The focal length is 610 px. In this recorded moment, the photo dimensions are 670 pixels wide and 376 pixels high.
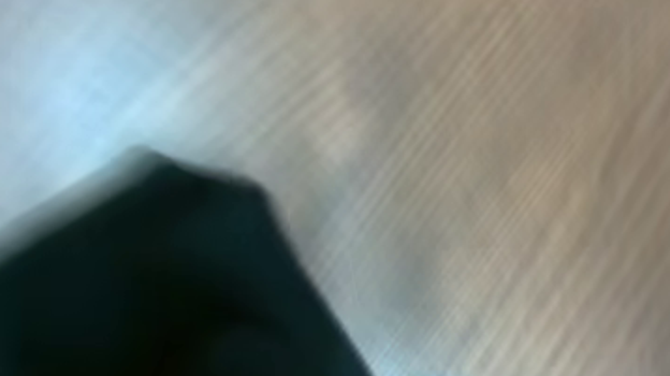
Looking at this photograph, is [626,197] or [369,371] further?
[626,197]

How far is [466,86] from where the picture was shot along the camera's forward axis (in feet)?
0.908

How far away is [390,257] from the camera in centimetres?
26.6

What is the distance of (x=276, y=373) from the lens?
248 millimetres

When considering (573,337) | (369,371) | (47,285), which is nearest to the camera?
(47,285)

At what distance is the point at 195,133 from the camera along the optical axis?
24.8cm

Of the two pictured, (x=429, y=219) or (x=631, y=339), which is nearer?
(x=429, y=219)

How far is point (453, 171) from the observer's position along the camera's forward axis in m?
0.274

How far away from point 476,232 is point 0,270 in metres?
0.196

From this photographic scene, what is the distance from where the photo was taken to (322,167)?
260 millimetres

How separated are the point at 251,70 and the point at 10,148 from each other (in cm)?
9.6

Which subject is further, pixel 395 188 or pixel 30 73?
pixel 395 188

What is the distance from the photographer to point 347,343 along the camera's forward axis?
0.260m

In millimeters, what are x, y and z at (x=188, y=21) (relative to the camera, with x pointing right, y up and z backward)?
(-58, 66, -248)

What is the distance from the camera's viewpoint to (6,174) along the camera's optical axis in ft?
0.757

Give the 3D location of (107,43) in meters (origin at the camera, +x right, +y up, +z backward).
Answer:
(-0.088, 0.055, -0.241)

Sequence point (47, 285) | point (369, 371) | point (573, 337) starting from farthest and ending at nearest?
point (573, 337)
point (369, 371)
point (47, 285)

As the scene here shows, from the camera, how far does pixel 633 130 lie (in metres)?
0.297

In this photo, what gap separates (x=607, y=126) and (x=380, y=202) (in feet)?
0.399

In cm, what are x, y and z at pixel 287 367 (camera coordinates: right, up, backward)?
(-2.0, -7.5, -25.0)

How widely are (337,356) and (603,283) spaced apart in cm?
13.7

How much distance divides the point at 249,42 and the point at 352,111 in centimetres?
5.1

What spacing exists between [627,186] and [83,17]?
0.256 m
